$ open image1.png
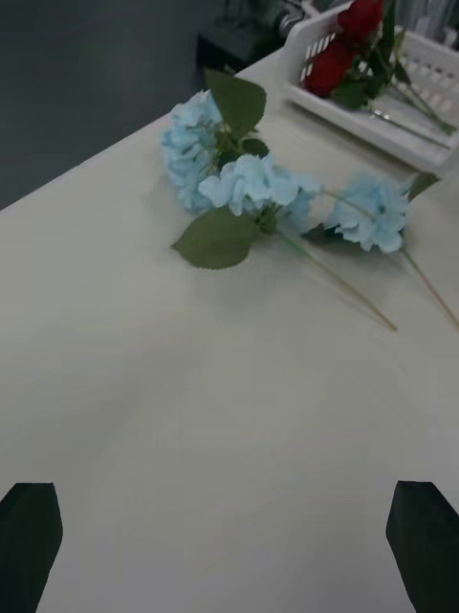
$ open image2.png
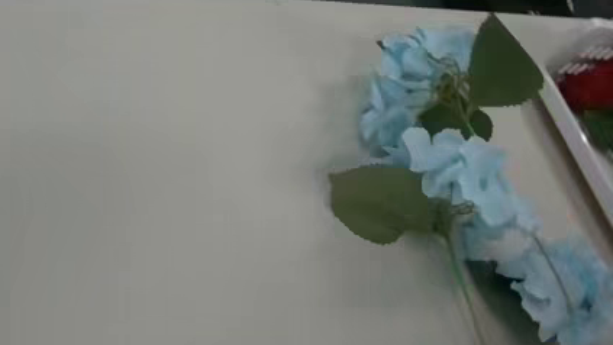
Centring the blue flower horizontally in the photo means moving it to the left.
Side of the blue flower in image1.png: right.
